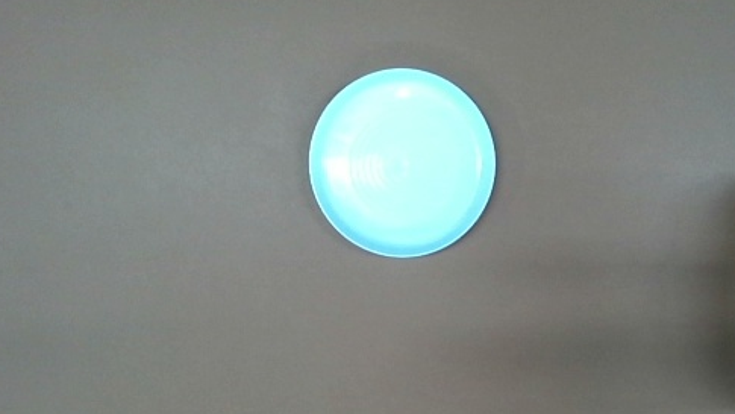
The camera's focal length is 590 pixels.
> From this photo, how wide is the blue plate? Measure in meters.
0.185 meters
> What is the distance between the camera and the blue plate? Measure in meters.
0.593 meters
